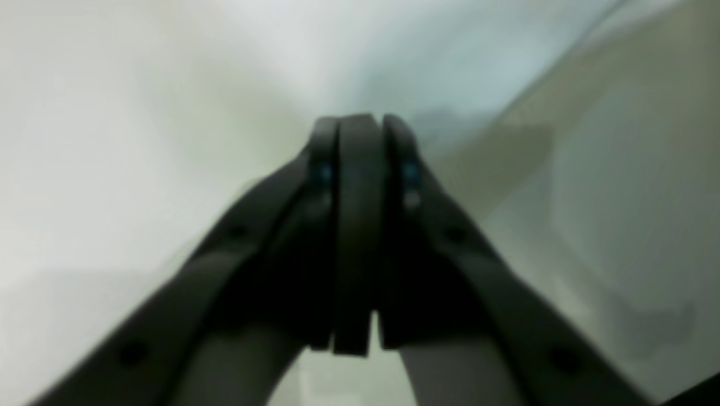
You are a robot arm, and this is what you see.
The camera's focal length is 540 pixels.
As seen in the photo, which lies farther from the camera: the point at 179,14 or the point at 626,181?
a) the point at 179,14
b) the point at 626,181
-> b
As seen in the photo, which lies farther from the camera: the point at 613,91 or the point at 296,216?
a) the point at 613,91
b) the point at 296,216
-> a
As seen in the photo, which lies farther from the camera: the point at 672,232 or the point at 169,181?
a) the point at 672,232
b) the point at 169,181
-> a
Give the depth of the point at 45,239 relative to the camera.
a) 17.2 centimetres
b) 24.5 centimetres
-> a
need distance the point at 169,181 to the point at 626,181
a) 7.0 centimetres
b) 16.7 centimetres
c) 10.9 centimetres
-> b
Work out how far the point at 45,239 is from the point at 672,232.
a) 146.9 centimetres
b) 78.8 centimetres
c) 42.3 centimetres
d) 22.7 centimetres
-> d
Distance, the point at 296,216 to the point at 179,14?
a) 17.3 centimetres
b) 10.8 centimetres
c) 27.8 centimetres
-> b
